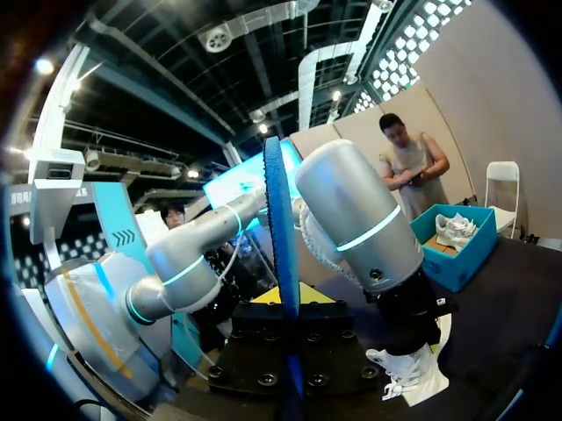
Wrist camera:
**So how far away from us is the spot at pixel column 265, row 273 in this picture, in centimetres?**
approximately 226.8 centimetres

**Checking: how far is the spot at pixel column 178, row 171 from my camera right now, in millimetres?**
approximately 4875 millimetres

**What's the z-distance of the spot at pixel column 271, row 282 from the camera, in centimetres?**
approximately 226.8 centimetres

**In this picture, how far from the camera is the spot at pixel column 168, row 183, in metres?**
approximately 5.020 metres

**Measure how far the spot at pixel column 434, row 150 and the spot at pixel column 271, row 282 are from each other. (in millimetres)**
approximately 2259 millimetres

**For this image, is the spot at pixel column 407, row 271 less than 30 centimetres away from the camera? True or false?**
true

